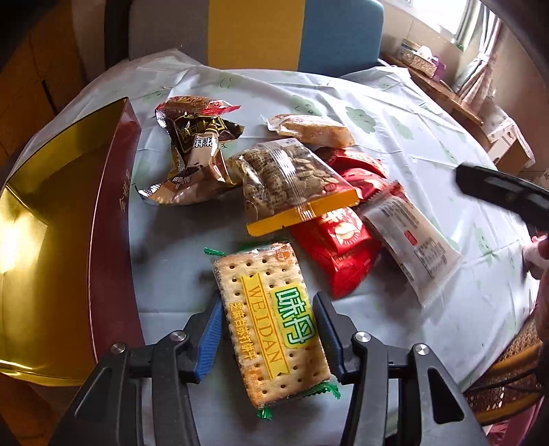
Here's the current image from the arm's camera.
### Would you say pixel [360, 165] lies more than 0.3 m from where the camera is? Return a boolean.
false

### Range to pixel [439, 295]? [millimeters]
around 145 mm

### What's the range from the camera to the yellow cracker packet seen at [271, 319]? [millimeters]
around 105 mm

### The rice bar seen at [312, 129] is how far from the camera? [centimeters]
around 17.3 cm

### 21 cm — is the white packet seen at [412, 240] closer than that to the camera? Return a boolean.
true

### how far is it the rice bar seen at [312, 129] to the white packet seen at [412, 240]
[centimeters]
around 12.9 cm

